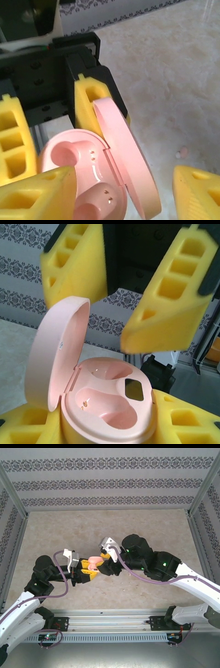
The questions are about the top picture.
Counting only the direction the gripper points, the earbud at column 183, row 152 is ahead of the jaw tips by 11 inches.
